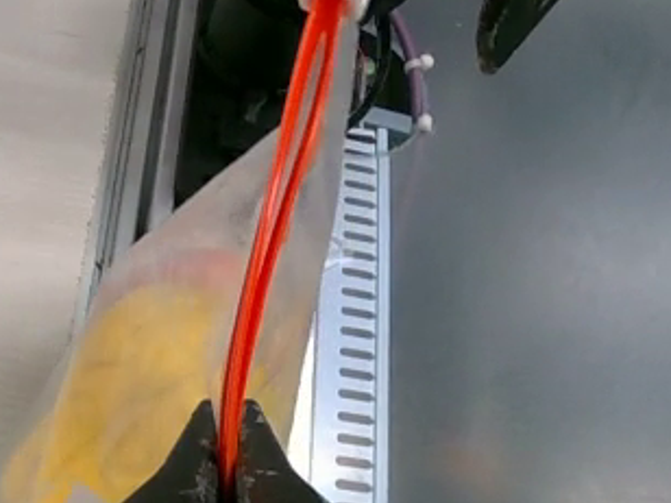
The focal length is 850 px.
- Who is nearer to the camera, the spot at pixel (x=580, y=79) or the spot at pixel (x=9, y=493)?
A: the spot at pixel (x=9, y=493)
B: the spot at pixel (x=580, y=79)
- A: the spot at pixel (x=9, y=493)
- Please determine how far apart the spot at pixel (x=580, y=79) and the spot at pixel (x=580, y=218) are.
A: 4.4 inches
B: 2.2 inches
- A: 4.4 inches
- What distance is the spot at pixel (x=393, y=179) from the camera at?
A: 31.4 inches
B: 19.3 inches
- B: 19.3 inches
- How far back from the lens is the spot at pixel (x=580, y=218)?
A: 20.8 inches
B: 10.8 inches
C: 5.6 inches
D: 40.4 inches
- A: 20.8 inches
